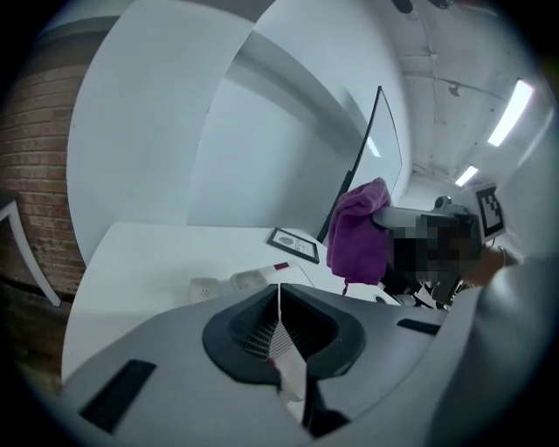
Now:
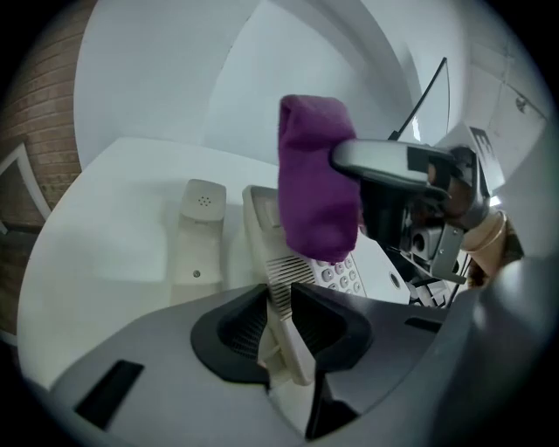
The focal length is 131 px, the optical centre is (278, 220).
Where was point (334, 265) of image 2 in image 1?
hidden
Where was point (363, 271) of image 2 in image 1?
hidden
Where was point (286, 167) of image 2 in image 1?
moved
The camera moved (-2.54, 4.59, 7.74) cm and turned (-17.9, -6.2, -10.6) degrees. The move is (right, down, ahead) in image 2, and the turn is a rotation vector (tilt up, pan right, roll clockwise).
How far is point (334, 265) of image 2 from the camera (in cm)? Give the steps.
Match in image 1: hidden, so can't triangulate
Depth by eye: about 15.3 cm
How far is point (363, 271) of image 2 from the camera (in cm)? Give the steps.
Match in image 1: hidden, so can't triangulate
Depth by eye: about 27.0 cm
